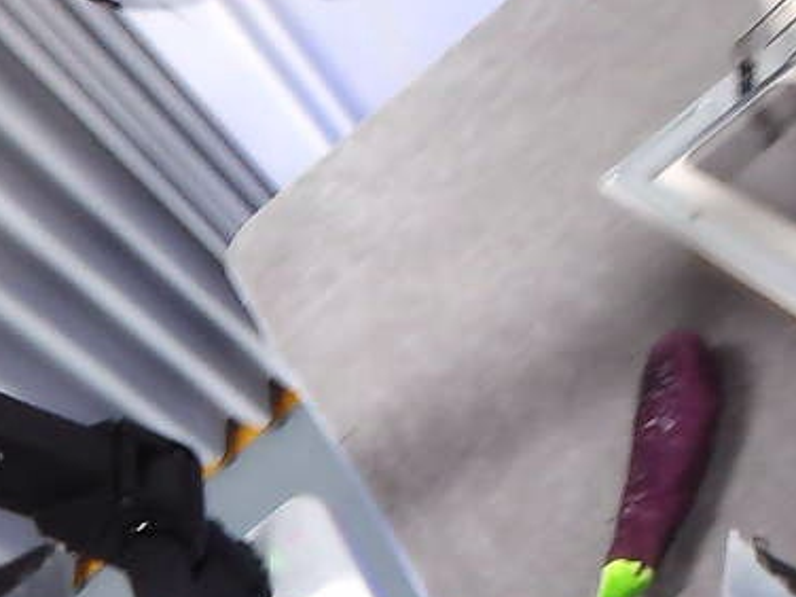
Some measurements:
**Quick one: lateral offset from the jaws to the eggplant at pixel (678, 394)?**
right 14.5 centimetres

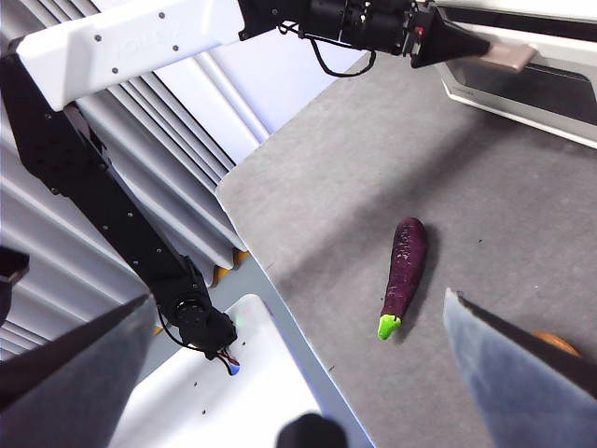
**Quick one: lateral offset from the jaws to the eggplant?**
right 13.1 centimetres

